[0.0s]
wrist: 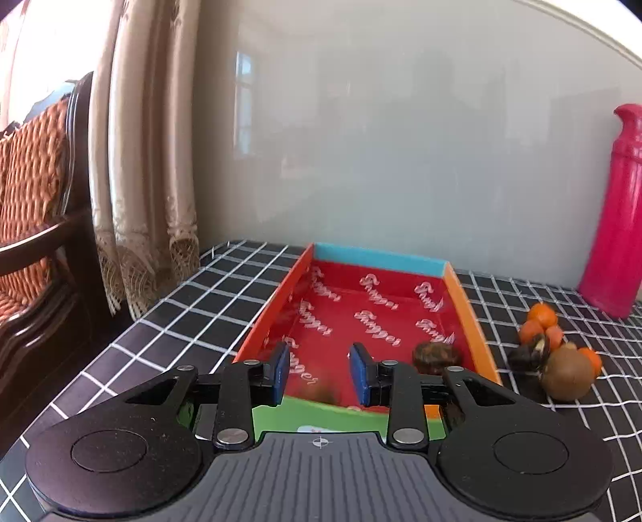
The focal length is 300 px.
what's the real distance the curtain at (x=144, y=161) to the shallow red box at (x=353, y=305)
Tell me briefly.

roughly 432mm

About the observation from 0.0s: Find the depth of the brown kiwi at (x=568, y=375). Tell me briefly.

Estimated at 190mm.

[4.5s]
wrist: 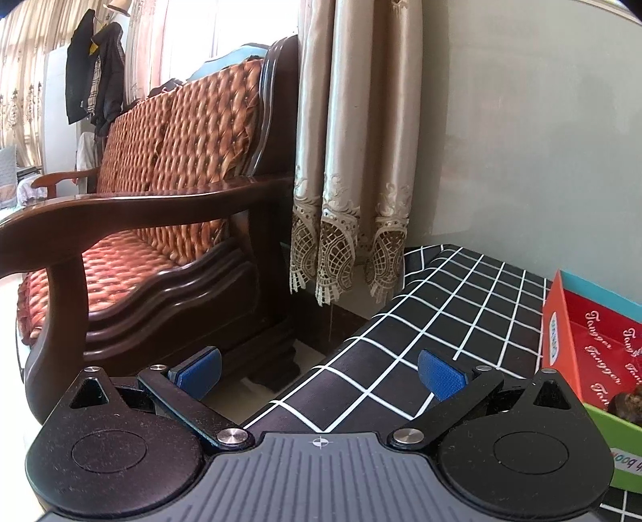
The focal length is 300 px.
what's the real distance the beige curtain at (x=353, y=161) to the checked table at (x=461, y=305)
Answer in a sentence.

That's roughly 279mm.

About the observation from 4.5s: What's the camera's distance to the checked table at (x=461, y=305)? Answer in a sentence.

The checked table at (x=461, y=305) sits about 306mm away.

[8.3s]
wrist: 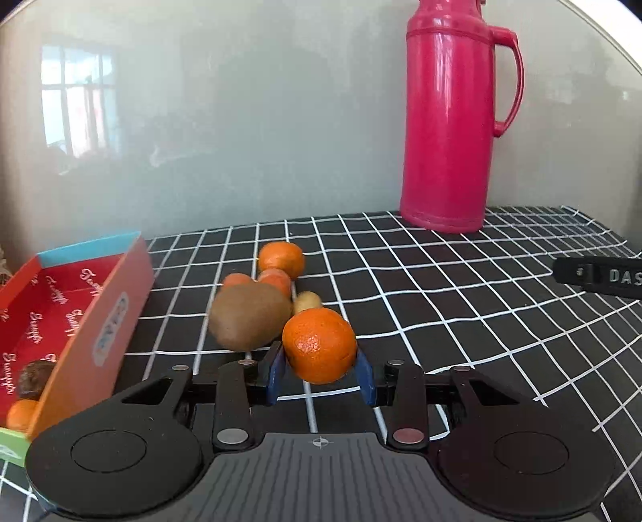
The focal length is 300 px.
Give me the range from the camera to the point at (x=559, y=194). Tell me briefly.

Depth: 521mm.

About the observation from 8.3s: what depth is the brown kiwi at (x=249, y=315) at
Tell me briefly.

192mm, roughly.

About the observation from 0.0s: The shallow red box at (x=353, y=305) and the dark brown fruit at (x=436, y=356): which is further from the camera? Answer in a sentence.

The shallow red box is farther.

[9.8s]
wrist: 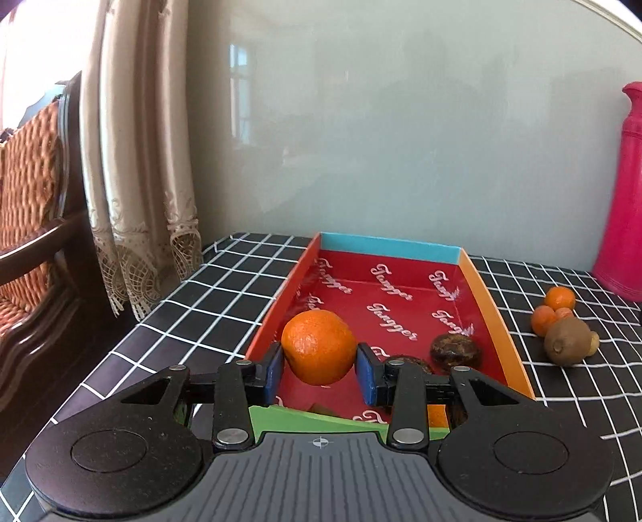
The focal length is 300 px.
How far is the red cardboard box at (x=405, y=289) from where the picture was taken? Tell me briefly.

Depth: 341mm.

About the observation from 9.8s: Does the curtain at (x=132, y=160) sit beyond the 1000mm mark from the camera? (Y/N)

N

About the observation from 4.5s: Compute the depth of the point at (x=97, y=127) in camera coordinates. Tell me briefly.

Depth: 1341mm.

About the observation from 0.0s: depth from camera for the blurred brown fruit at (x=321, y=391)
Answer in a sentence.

Its depth is about 226mm.

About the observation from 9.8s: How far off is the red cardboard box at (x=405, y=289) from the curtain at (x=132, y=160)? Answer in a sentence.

The distance is about 463mm.

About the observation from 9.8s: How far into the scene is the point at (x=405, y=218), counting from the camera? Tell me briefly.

About 486mm from the camera.

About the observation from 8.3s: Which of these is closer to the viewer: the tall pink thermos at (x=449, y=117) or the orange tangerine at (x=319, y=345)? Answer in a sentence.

The closer one is the orange tangerine.

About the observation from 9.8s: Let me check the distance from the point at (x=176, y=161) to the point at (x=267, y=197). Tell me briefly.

Looks like 180mm.

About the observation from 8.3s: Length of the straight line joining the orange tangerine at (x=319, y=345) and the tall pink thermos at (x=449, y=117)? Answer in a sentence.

It comes to 344mm.

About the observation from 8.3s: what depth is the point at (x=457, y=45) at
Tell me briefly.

260mm, roughly.

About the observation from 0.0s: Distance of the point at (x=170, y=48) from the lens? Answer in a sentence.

The camera is 365mm from the point at (x=170, y=48).

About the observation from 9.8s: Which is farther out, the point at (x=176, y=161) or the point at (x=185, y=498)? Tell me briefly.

Looks like the point at (x=176, y=161).

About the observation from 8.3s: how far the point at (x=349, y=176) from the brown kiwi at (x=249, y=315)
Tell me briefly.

~330mm

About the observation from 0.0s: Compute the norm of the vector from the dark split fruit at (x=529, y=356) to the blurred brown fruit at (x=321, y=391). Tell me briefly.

Approximately 203mm.

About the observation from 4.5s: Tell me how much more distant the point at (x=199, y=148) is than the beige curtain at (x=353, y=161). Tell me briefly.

Approximately 191mm.

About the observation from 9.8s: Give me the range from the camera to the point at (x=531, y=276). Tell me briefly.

Maybe 383mm.

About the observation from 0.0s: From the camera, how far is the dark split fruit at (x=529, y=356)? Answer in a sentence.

It's roughly 233mm from the lens.

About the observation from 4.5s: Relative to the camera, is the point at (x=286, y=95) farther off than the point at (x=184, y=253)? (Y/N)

N

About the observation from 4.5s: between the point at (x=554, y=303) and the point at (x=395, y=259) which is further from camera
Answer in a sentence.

The farther one is the point at (x=395, y=259).

